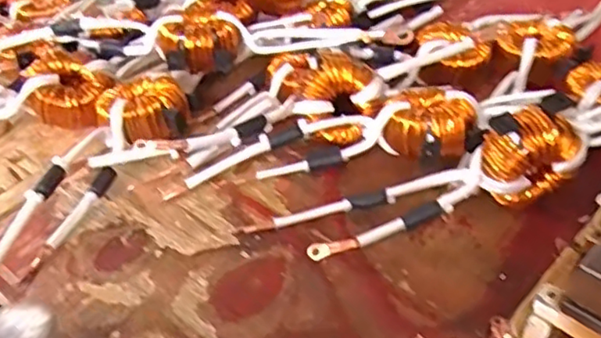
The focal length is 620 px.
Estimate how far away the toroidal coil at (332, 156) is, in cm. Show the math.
Edges: (187, 178), (463, 142)
Physical size ~ 24.6 cm
Apparent size = sqrt((463 - 187)**2 + (178 - 142)**2) = 278 px
Distance from the camera = focal length * physical size / apparent size = 620 * 24.6 / 278 = 54.9 cm
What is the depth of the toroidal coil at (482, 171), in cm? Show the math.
Edges: (241, 230), (583, 134)
Physical size ~ 27.8 cm
Apparent size = sqrt((583 - 241)**2 + (230 - 134)**2) = 355 px
Distance from the camera = focal length * physical size / apparent size = 620 * 27.8 / 355 = 48.6 cm
